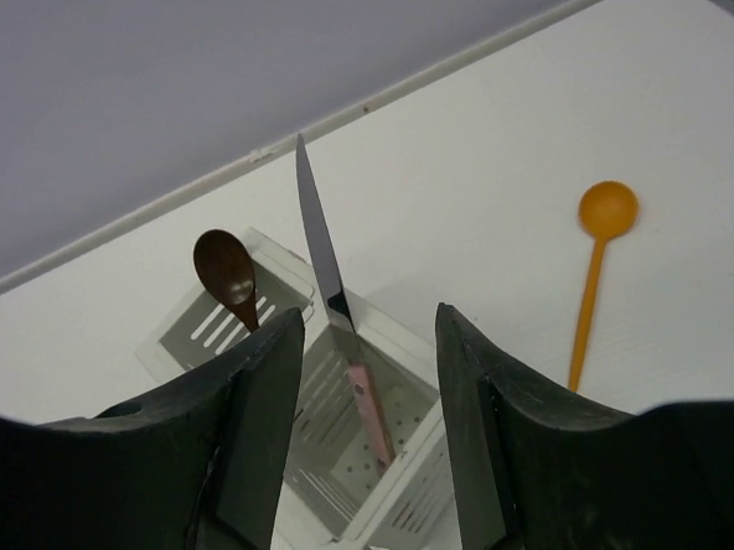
How much more forward travel do the fingers need to be level with the silver-bladed knife?
1. 143 mm
2. 255 mm
3. 80 mm

3. 80 mm

does the tool need to go right to center on the dark brown wooden spoon
1. No
2. Yes

1. No

how far ahead of the gripper tips is the dark brown wooden spoon along its axis
1. 360 mm
2. 57 mm
3. 106 mm
4. 195 mm

3. 106 mm

What lateral correction lines the TCP up with the silver-bladed knife?
1. right 28 mm
2. left 28 mm

2. left 28 mm

